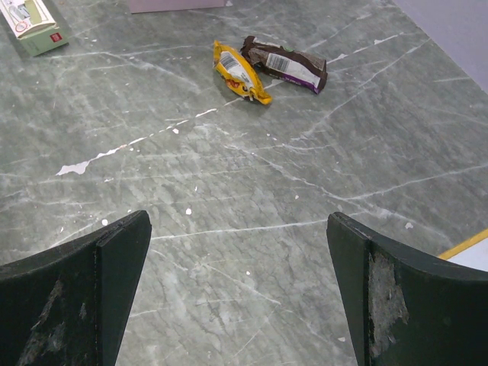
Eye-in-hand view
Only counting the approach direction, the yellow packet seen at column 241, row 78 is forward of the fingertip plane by 27 centimetres.
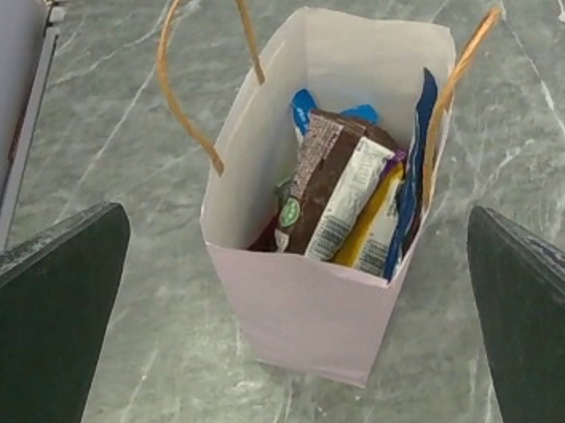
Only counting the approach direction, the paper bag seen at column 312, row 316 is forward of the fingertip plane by 6 centimetres.
